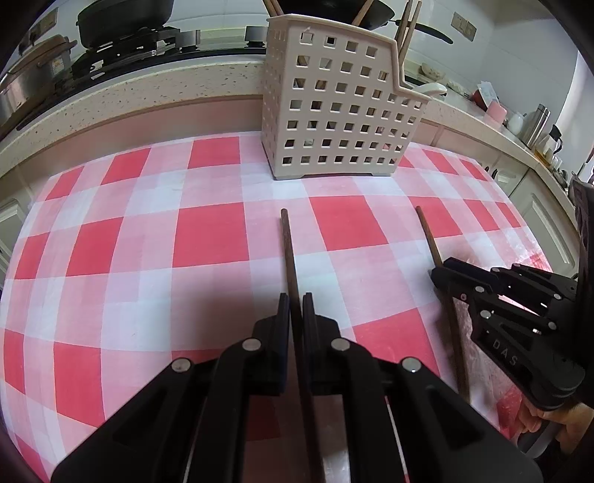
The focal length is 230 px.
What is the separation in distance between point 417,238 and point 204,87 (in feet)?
0.843

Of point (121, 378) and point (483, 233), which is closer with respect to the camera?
point (121, 378)

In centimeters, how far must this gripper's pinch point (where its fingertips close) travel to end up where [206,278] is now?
6.1

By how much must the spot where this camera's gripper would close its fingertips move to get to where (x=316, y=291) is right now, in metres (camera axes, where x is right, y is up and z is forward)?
(0.014, 0.004, 0.018)

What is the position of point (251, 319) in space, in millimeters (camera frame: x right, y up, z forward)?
(-27, -45, 131)

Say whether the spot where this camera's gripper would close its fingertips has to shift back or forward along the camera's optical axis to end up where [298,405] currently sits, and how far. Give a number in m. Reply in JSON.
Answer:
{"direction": "back", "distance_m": 0.026}

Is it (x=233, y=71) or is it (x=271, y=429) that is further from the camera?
(x=233, y=71)

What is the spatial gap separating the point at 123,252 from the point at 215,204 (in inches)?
3.43

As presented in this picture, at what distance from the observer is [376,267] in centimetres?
16.6

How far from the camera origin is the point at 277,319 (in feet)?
0.311

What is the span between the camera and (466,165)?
334 mm

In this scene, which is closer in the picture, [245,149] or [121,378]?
[121,378]

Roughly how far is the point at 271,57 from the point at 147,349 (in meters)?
0.235

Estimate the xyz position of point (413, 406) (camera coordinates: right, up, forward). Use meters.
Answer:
(0.033, -0.045, 0.046)

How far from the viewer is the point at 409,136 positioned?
0.196 meters

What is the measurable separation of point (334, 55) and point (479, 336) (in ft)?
0.660

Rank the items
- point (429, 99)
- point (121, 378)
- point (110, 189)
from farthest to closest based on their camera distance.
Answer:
point (110, 189)
point (429, 99)
point (121, 378)

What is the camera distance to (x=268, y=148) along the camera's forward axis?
210 mm

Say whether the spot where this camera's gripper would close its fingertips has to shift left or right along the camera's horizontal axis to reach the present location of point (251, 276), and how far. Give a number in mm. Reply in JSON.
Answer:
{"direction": "left", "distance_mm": 29}

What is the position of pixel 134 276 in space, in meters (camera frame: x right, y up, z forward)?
(-0.116, -0.023, 0.133)

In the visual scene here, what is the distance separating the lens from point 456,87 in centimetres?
66.9

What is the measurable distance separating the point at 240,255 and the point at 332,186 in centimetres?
11.3

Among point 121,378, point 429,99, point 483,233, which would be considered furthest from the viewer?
point 483,233

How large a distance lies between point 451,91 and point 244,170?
41.14 inches

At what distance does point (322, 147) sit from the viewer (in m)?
0.190

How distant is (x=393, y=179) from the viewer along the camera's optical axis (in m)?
0.242

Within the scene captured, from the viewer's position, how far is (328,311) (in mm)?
141
